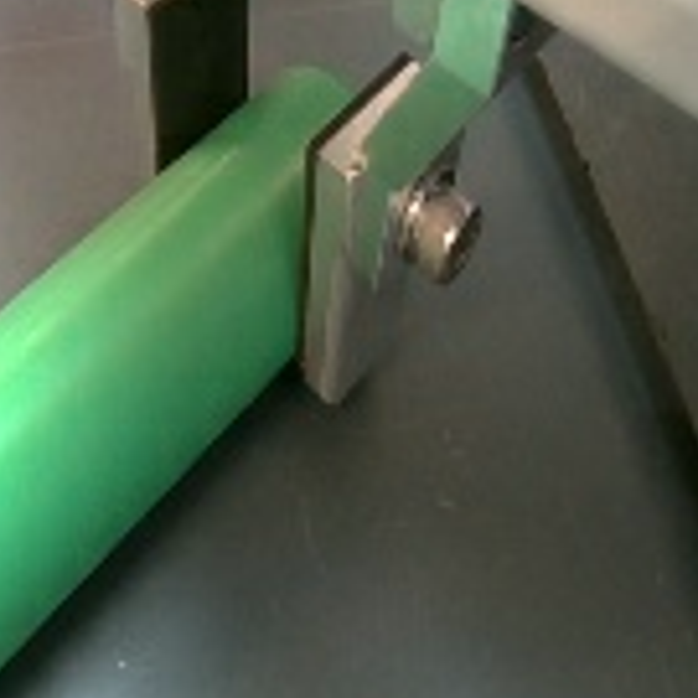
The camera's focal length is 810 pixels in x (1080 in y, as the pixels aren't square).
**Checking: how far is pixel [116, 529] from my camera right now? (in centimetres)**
12.5

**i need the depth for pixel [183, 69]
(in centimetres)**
14.4

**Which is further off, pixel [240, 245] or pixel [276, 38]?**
pixel [276, 38]

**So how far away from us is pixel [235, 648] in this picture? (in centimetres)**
12.4

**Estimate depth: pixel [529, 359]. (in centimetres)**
15.9

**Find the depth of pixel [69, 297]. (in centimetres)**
12.2

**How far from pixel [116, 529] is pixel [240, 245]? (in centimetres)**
4.0

